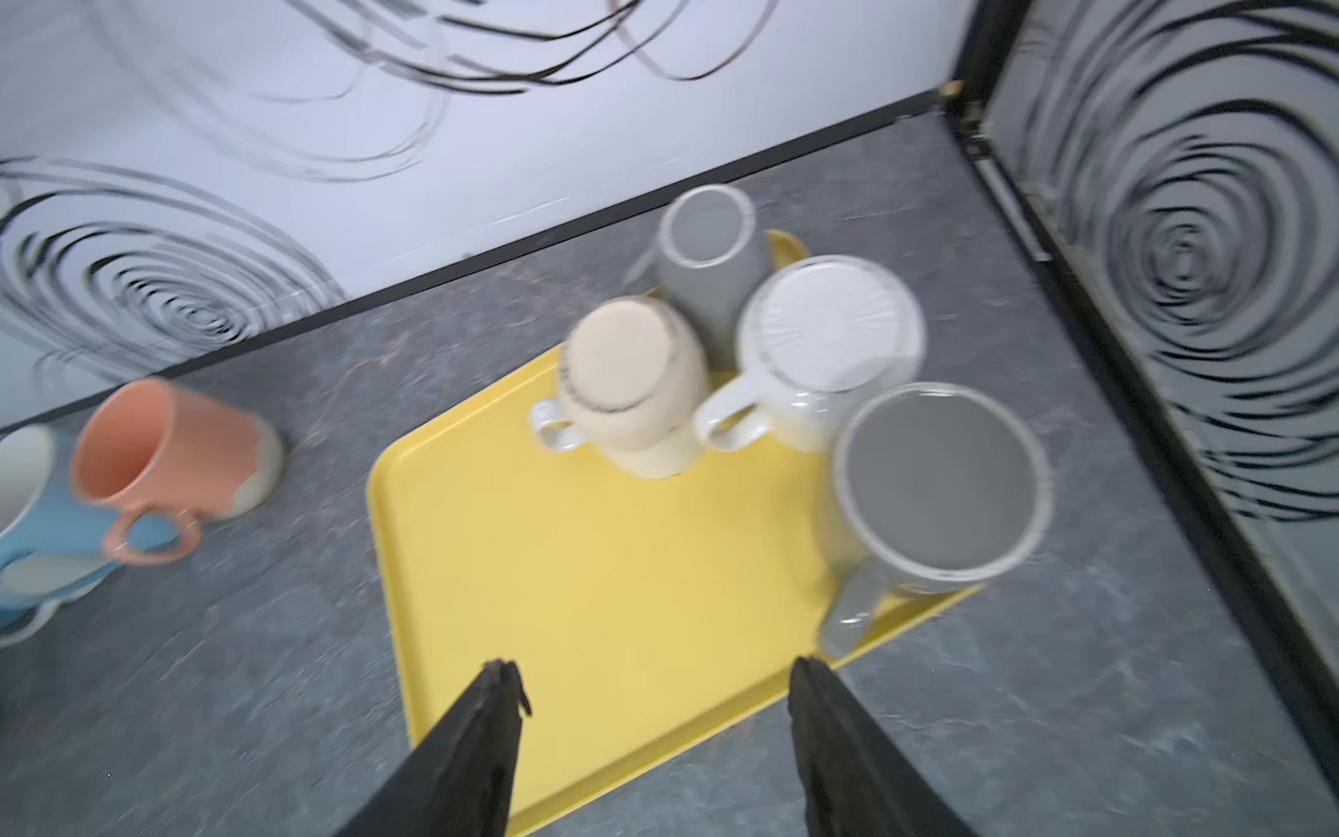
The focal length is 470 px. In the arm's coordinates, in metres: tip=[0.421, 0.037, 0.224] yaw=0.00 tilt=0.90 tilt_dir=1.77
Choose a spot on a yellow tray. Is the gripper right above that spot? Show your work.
Yellow tray: at (579, 566)
Going straight down, the gripper lands at: (735, 649)
Error right in the picture ≈ -0.102 m
Error up in the picture ≈ 0.049 m
Picture right, in the arm's axes = (cos(yaw), sin(yaw)) = (cos(0.00), sin(0.00)) = (1.000, 0.000)
Picture up, in the arm's axes = (-sin(yaw), cos(yaw)) = (0.000, 1.000)
Move = error right × picture right + error up × picture up = -0.102 × (1.000, 0.000) + 0.049 × (0.000, 1.000) = (-0.102, 0.049) m
Target = tip + move = (0.421, 0.037) + (-0.102, 0.049) = (0.319, 0.086) m
Distance to move = √((-0.102)² + 0.049²) = 0.113 m
Lined up (within 0.02 m)? 0.113 ≥ 0.02, so no
